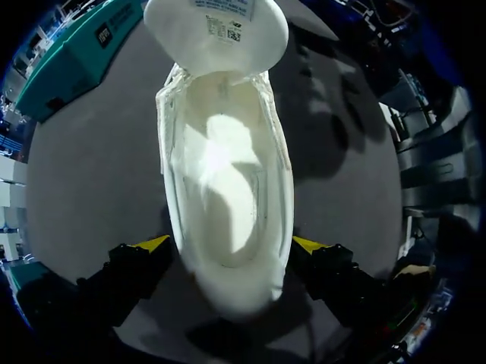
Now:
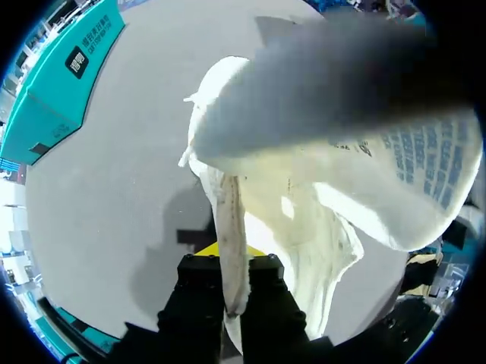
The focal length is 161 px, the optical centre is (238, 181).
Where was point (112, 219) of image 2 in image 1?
[110, 150]
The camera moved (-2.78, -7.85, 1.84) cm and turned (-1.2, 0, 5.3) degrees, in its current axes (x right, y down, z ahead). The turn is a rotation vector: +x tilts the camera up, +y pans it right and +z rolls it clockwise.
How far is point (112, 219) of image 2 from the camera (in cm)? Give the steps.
Same point in image 1: (110, 150)
Lens distortion: too large to triangulate
Estimated depth: about 15.2 cm
